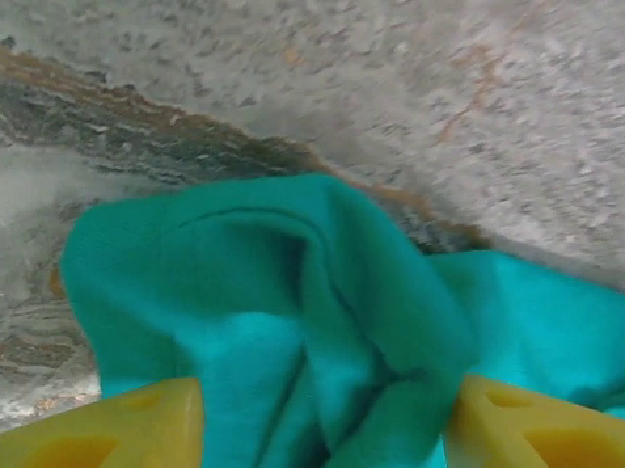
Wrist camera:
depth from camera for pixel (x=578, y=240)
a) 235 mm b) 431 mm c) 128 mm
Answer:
c) 128 mm
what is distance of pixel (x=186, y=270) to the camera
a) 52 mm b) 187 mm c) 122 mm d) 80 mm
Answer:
d) 80 mm
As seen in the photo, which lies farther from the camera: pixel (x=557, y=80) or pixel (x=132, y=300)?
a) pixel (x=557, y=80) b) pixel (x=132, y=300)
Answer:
a) pixel (x=557, y=80)
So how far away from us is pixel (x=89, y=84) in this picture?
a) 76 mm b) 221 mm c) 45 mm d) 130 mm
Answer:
a) 76 mm
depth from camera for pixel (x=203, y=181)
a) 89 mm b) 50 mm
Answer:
a) 89 mm
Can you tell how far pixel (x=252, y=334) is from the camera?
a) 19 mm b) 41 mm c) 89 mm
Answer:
c) 89 mm
